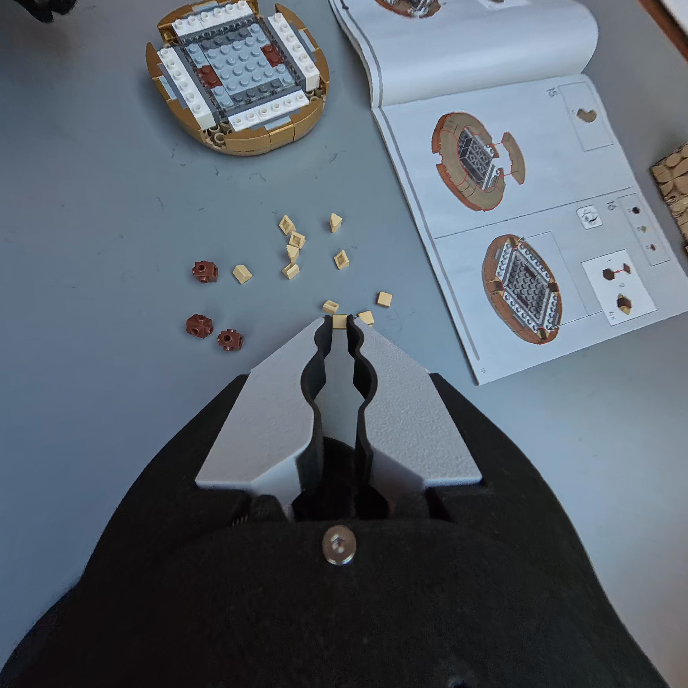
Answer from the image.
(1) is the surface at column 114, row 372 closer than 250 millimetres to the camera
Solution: Yes
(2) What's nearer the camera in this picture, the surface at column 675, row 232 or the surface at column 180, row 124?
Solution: The surface at column 180, row 124
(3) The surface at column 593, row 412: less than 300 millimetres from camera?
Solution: Yes
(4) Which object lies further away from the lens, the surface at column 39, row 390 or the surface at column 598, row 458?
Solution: The surface at column 598, row 458
